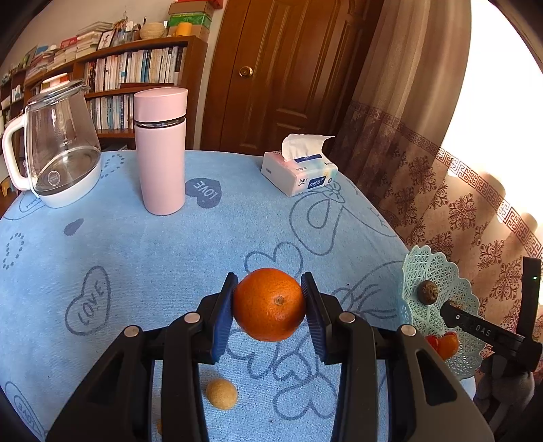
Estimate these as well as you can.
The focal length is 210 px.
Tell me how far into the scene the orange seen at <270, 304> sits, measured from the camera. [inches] 3.5
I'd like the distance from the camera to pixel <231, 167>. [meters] 0.384
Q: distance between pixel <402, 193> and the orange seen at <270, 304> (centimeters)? 95.1
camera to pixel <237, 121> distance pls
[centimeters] 109.7
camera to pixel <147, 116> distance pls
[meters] 0.168
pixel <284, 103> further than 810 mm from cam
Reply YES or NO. YES
